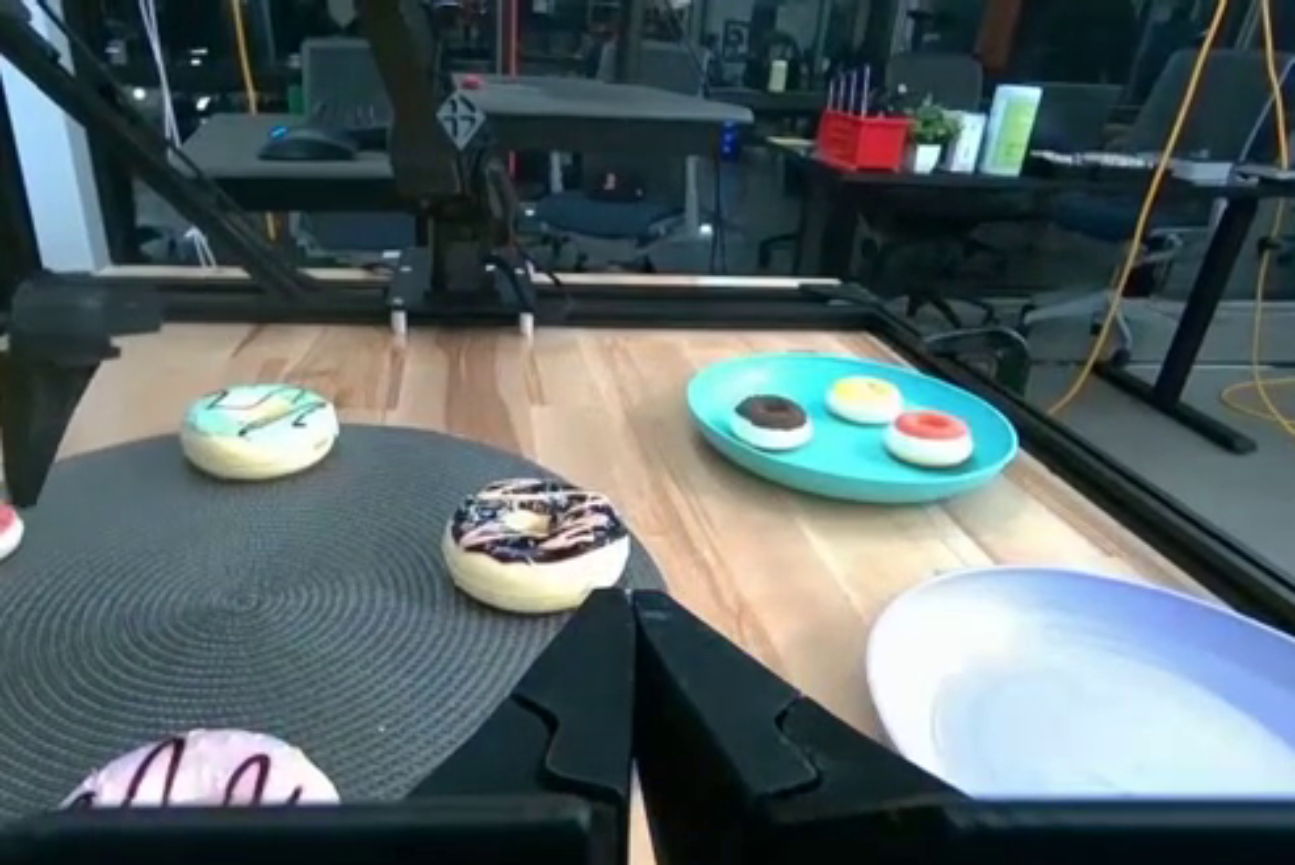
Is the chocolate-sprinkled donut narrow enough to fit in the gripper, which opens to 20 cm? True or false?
True

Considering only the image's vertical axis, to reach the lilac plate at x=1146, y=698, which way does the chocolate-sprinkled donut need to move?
Down

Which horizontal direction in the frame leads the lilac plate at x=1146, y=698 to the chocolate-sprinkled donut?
Left

